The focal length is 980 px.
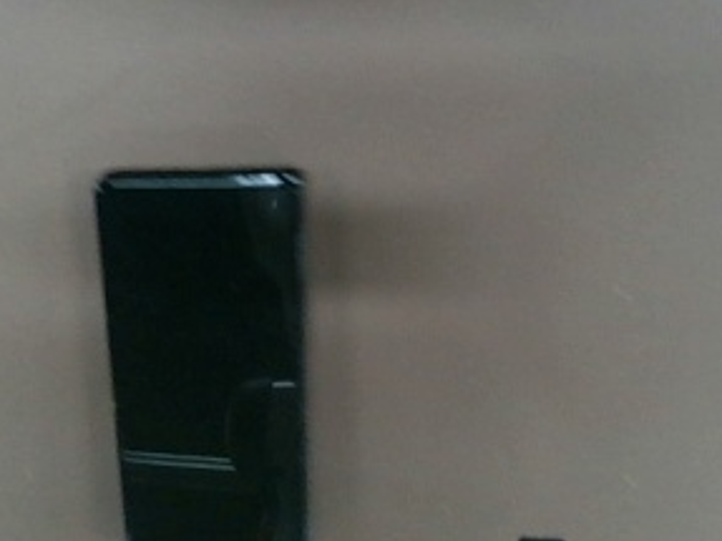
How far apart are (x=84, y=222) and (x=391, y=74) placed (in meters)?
0.120

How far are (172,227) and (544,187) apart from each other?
0.425 feet

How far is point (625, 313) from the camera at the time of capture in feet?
1.185

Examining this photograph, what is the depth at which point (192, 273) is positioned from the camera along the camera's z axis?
0.339 meters

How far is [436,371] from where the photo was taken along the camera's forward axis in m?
0.369

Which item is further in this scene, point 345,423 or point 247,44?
point 345,423

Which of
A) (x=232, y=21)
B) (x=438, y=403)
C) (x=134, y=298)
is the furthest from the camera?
(x=438, y=403)

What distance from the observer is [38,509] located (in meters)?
0.387

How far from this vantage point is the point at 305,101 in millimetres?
326

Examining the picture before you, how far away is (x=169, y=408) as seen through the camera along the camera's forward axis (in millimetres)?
360

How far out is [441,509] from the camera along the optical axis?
39.2 centimetres

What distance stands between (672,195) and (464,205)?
0.237 ft

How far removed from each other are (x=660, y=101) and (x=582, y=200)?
42 mm

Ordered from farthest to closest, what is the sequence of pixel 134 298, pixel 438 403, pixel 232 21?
pixel 438 403 > pixel 134 298 > pixel 232 21

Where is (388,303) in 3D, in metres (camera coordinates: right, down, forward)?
(0.010, 0.011, 0.357)

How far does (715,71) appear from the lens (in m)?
0.327

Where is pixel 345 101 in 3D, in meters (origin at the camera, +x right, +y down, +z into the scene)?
(-0.005, -0.057, 0.327)

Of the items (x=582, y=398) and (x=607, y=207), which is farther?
(x=582, y=398)

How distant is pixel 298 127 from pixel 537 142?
0.082m

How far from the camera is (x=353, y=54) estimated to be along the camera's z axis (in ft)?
1.052

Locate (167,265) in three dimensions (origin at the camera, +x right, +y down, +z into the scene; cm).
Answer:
(-6.8, -0.2, 33.8)

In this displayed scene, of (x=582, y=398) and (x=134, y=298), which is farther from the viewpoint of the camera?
(x=582, y=398)

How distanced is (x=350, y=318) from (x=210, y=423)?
0.215 ft
